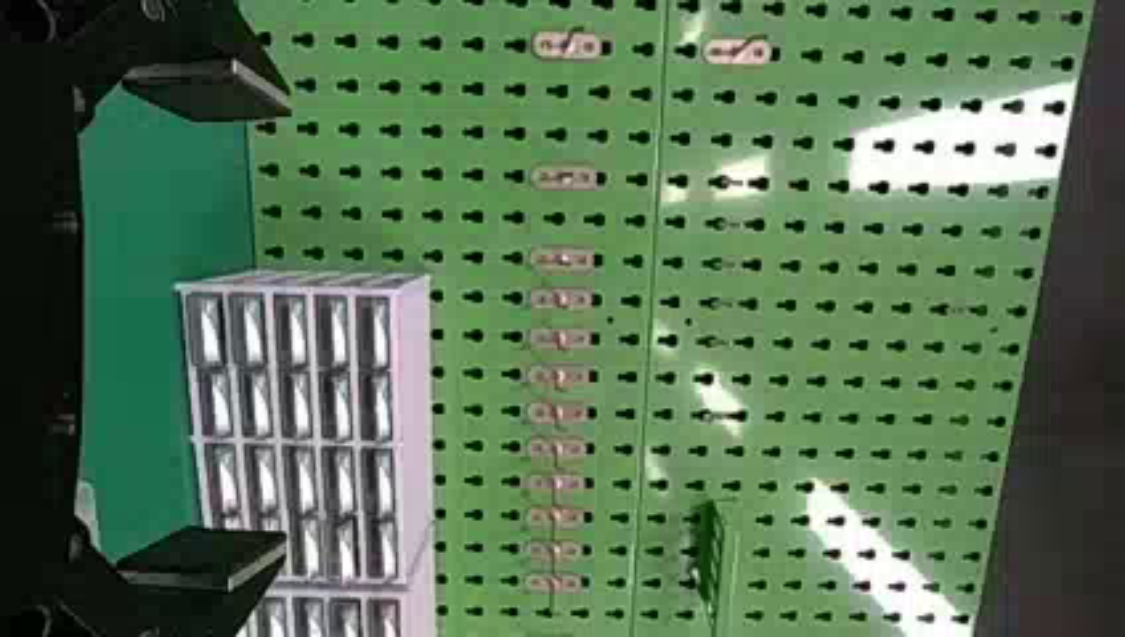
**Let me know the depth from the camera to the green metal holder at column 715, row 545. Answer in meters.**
Depth: 0.736 metres.

